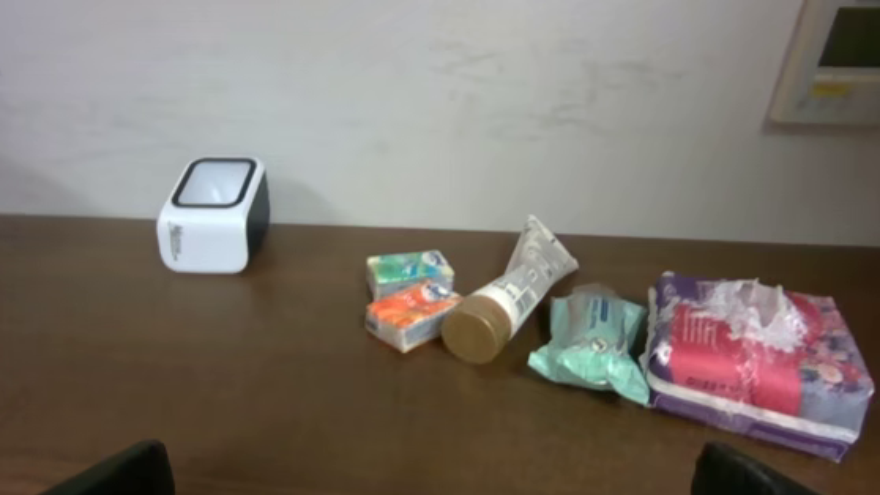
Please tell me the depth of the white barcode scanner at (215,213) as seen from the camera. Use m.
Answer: Approximately 0.501 m.
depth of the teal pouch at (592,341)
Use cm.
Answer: Depth: 35.8 cm.
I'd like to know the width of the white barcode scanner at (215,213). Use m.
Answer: That'd be about 0.113 m.
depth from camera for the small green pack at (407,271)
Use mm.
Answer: I'd estimate 479 mm.
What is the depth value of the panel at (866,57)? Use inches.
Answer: That's 19.9 in.
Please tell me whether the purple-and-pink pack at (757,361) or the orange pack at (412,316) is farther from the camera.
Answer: The orange pack is farther.
